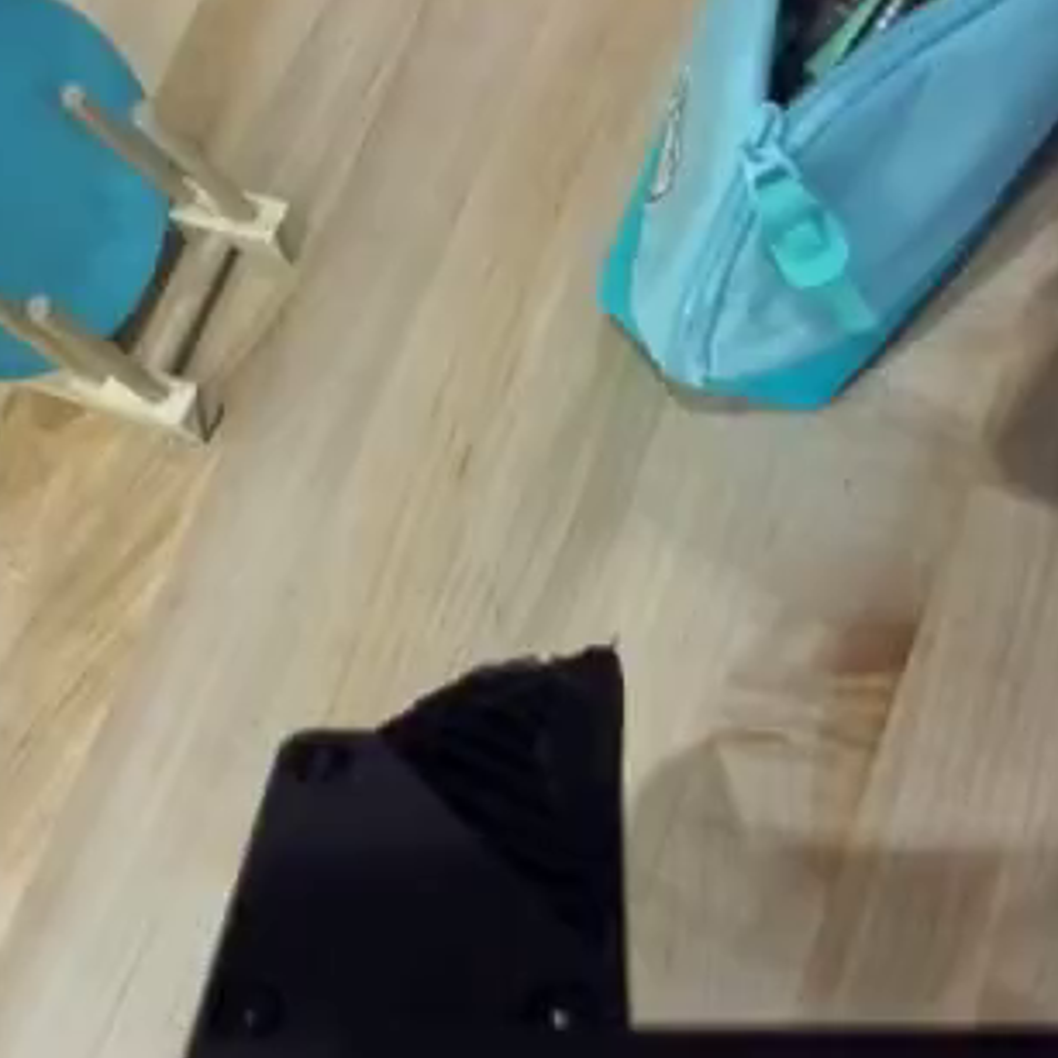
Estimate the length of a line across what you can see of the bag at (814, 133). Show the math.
True size ≈ 9.2 cm
Edge pixels: (675, 83), (996, 200)
Size in pixels = √((996 - 675)² + (200 - 83)²) = 342 px
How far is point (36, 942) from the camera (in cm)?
37.8
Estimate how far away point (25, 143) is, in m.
0.374
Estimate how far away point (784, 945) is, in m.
0.326
